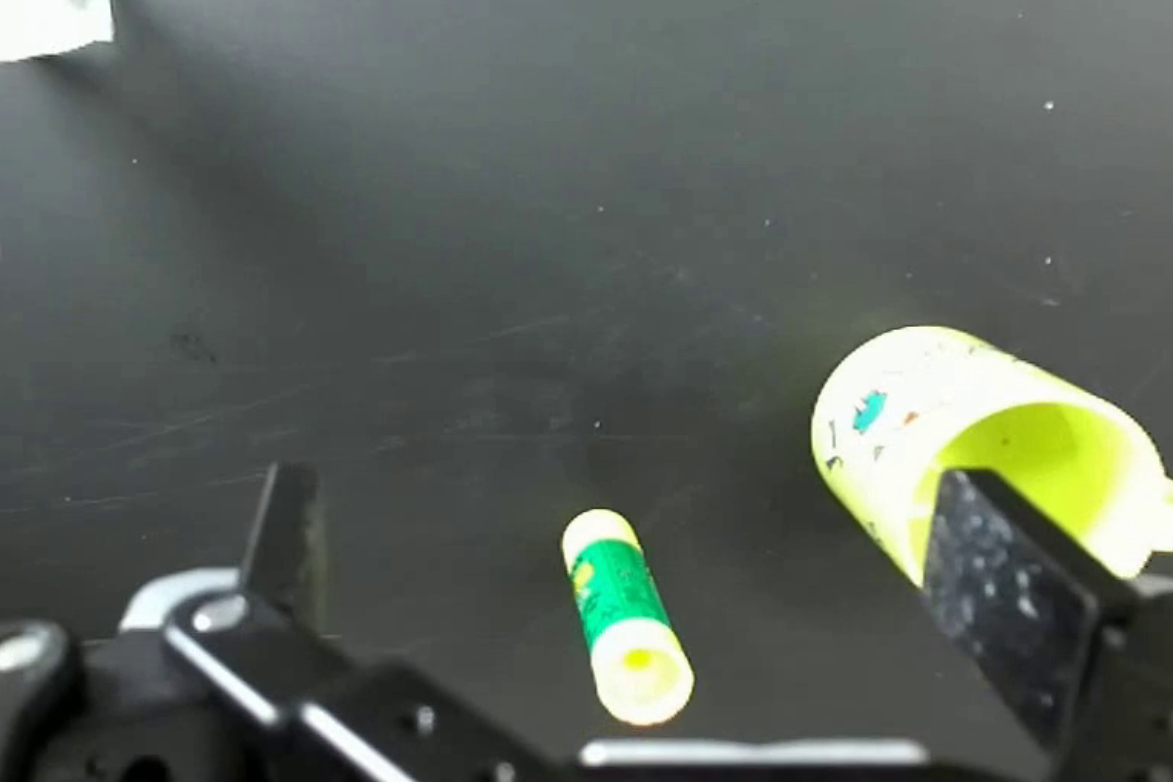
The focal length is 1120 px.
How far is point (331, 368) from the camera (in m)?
0.459
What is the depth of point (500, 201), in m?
0.439
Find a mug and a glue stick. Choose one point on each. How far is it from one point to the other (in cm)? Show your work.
Mug: pixel (885, 413), depth ≈ 40.1 cm
Glue stick: pixel (617, 591), depth ≈ 40.2 cm
Gap across the image ≈ 11.5 cm
Depth gap = 40.2 - 40.1 = 0.1 cm
Straight-line distance = √(gap across the image² + depth gap²) = √(11.5² + 0.1²) = 11.5 cm
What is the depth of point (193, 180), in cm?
43.9
